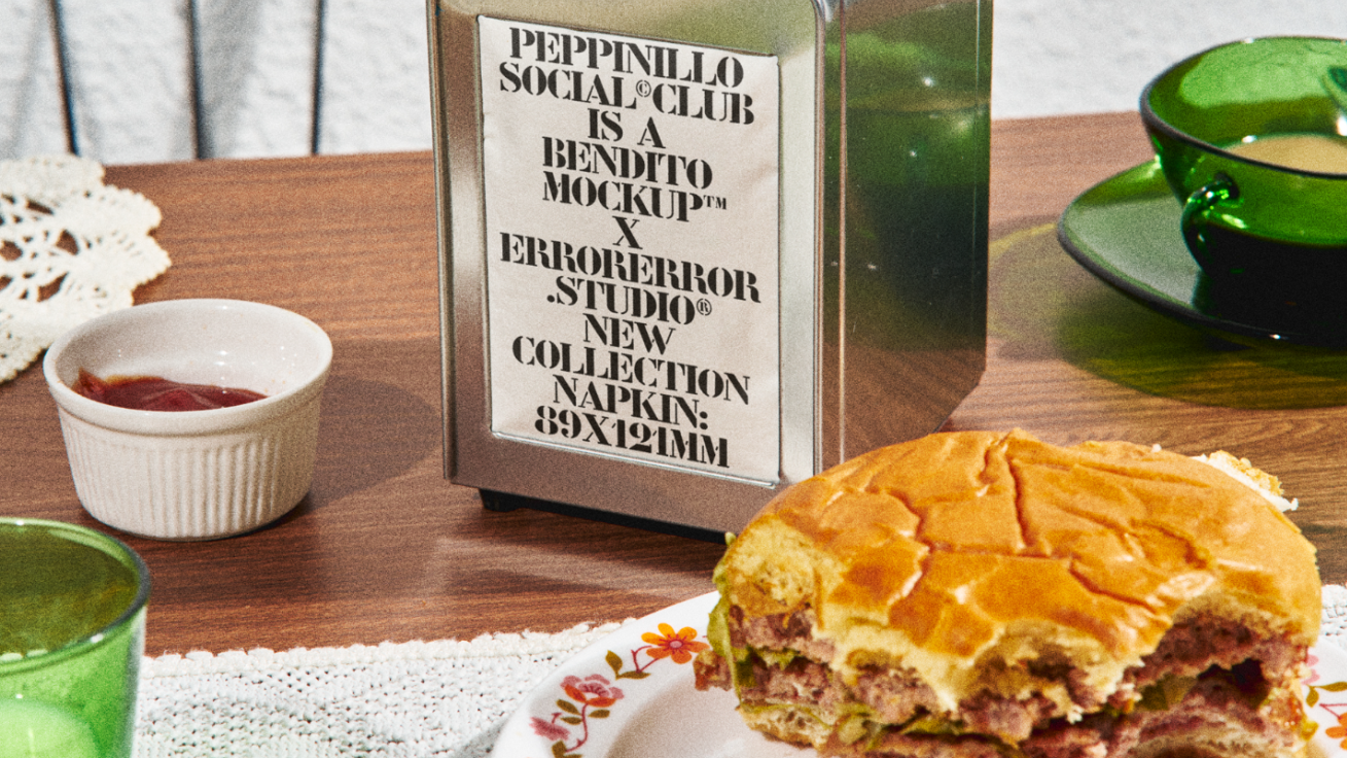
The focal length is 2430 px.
Measure the width of the white ramekin located at (193,445) from the image.
6.5 cm
Need the closer of the cup handle located at (1205,213) and the metal napkin dispenser located at (711,159) to the camera.
the metal napkin dispenser
Please, the length of the white paper label located at (633,247)?
10.5 cm
